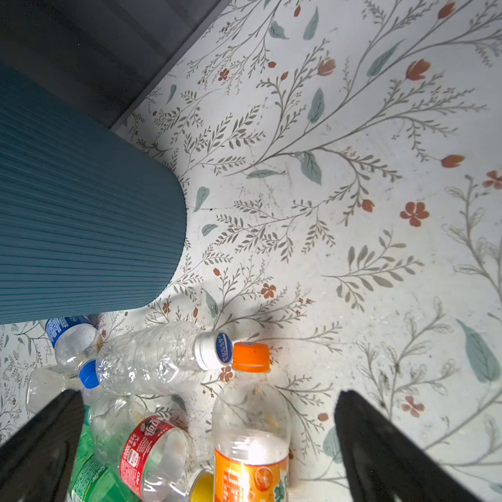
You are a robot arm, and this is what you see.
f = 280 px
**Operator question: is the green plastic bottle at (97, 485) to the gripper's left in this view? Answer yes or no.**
yes

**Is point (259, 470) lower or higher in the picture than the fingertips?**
In the picture, point (259, 470) appears lower than the fingertips.

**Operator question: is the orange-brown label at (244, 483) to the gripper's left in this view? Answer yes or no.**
no

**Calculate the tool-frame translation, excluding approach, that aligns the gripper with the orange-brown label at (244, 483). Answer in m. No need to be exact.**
Shift 0.03 m right and 0.14 m down.

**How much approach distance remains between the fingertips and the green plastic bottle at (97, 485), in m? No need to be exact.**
That'd be 0.10 m.

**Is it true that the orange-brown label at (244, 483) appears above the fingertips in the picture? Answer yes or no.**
No.

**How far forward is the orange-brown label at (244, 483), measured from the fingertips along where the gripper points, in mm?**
43 mm forward.

